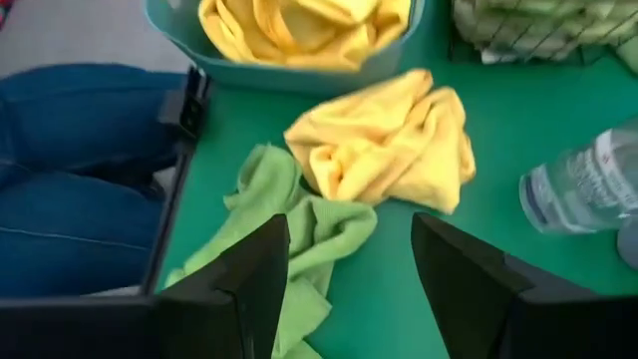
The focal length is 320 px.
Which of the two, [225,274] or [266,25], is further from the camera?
[266,25]

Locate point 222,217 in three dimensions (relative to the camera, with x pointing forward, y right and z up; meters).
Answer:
(0.378, -0.110, -0.046)

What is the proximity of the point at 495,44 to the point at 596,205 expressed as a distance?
0.213 metres

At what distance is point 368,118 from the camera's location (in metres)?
0.329

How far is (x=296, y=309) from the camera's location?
0.305 m

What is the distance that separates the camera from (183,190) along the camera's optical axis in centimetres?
39.2

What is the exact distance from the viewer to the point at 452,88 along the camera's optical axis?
15.60 inches

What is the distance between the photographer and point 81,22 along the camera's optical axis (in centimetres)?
159.6

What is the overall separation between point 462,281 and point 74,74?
709mm

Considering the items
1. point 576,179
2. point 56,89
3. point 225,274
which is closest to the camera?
point 225,274

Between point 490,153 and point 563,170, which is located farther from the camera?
point 490,153

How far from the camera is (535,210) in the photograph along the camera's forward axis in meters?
0.326

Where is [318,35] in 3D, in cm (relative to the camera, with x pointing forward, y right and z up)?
(31.2, 0.1, 13.8)

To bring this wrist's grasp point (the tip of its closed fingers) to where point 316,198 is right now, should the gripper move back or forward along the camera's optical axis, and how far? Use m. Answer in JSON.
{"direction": "forward", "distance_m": 0.184}

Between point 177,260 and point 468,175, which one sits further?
point 177,260

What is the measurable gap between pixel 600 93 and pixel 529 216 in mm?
181

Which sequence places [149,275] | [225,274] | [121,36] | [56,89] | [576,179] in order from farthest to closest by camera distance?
1. [121,36]
2. [56,89]
3. [149,275]
4. [576,179]
5. [225,274]

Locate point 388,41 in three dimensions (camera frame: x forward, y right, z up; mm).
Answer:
(315, 69, 133)

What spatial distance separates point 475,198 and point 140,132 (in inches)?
21.55

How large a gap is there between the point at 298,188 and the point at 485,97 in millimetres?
253

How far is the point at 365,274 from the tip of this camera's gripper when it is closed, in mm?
254

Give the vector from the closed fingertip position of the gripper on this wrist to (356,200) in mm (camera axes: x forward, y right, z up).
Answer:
(221, 29, -4)

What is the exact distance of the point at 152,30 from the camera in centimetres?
153.5

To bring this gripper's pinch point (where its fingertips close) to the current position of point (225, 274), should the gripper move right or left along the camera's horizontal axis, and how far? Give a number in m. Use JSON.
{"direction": "left", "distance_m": 0.029}

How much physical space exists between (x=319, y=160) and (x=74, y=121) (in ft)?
1.534

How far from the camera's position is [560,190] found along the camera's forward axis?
28.2 cm

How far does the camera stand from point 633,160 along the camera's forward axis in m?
0.212
